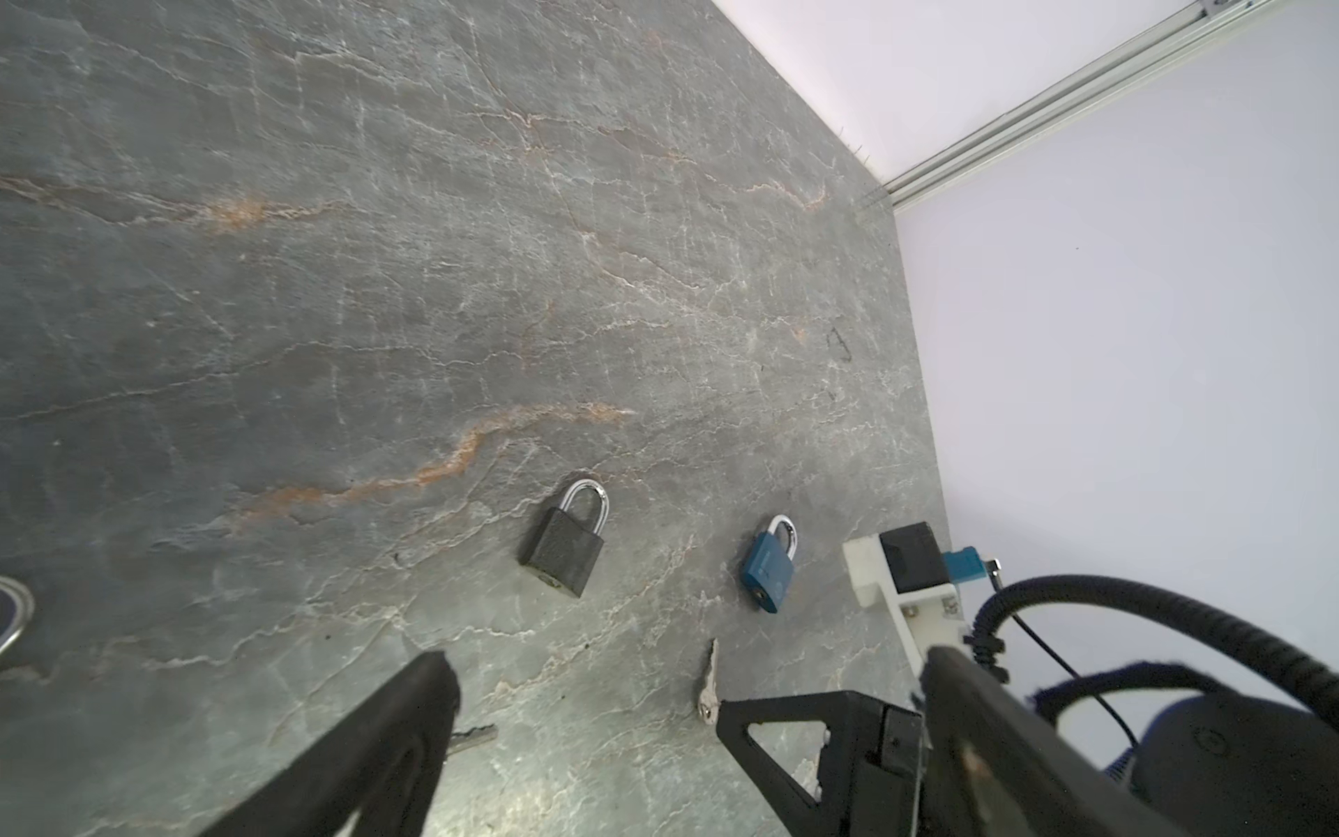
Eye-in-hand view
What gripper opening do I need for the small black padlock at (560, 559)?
~3.1 cm
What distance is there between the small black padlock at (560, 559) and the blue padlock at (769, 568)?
~15.6 cm
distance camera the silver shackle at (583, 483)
~24.0 cm
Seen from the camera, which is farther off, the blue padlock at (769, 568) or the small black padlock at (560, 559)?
the blue padlock
